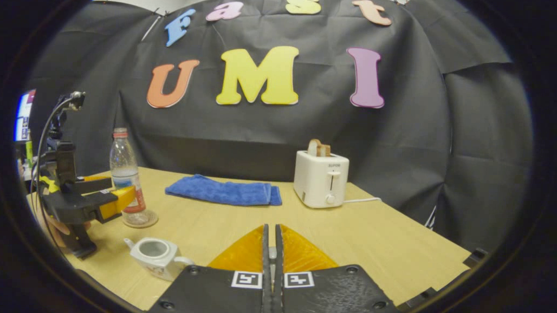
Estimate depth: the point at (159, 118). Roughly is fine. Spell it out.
thirty-one inches
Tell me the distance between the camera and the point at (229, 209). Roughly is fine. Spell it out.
eighteen inches
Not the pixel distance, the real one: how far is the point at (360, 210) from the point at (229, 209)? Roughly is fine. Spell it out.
fifteen inches
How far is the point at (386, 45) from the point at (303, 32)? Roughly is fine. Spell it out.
sixteen inches
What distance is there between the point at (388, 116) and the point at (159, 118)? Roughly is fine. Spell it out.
forty-four inches
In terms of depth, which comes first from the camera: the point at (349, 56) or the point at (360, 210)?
the point at (360, 210)
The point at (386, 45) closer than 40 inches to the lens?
yes
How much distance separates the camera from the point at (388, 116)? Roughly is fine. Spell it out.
twenty-six inches
